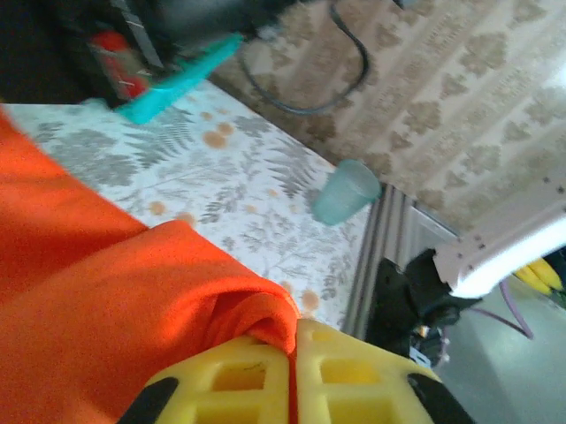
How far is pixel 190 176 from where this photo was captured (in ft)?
1.665

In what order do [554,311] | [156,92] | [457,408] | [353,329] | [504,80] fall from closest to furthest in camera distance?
[457,408], [156,92], [353,329], [504,80], [554,311]

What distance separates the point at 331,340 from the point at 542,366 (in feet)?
2.529

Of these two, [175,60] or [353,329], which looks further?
[353,329]

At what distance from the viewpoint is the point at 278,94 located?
689 mm

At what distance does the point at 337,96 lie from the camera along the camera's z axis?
653 mm

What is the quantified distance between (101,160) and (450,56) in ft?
1.798

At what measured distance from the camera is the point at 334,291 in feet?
1.672

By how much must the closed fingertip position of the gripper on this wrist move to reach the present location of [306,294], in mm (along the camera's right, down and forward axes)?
(27, 80, 389)

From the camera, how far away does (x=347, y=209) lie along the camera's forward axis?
0.540 m

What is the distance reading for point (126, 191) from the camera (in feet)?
1.457

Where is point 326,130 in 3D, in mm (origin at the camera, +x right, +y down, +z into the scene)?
(84, -169, 707)

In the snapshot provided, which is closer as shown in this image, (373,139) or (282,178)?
(282,178)

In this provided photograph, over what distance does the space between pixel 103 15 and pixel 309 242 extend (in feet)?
1.507

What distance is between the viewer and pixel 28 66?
125mm

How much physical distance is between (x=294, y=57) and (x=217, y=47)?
5.73 inches

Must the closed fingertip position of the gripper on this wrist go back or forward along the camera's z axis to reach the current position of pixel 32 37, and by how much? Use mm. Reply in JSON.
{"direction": "forward", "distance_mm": 27}

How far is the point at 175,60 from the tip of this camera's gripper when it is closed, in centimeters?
11.0

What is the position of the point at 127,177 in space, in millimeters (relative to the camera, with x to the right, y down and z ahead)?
(-211, -47, 457)

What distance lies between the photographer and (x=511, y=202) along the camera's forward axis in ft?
1.137

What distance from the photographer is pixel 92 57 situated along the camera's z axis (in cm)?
11.0

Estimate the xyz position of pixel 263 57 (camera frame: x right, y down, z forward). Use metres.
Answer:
(-0.042, -0.294, 0.652)

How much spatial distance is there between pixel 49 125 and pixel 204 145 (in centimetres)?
21.0

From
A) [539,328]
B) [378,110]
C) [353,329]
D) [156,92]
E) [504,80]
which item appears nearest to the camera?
[156,92]

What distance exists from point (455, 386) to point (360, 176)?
348 millimetres

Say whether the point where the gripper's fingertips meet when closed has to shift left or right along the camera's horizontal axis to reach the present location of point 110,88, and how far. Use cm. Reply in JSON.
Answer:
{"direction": "left", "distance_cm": 6.1}

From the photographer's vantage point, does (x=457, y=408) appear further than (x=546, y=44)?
No
